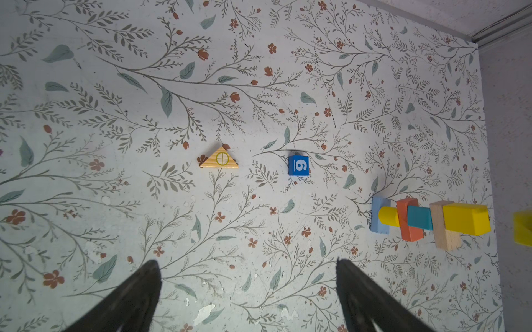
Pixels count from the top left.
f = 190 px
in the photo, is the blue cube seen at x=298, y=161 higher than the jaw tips Yes.
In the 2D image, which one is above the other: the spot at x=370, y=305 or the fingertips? The fingertips appear above the spot at x=370, y=305 in the 2D image.
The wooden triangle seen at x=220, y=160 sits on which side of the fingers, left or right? Hmm, left.
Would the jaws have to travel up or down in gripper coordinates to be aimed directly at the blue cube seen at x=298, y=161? It's down.
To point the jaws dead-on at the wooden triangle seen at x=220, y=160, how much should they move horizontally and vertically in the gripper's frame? Go 1.6 inches left and 1.0 inches down.
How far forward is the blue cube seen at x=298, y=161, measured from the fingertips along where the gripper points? Roughly 8.1 inches ahead of the tips.
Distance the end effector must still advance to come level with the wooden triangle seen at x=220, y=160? About 6.9 inches, forward only.
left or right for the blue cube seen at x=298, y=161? The blue cube seen at x=298, y=161? right.
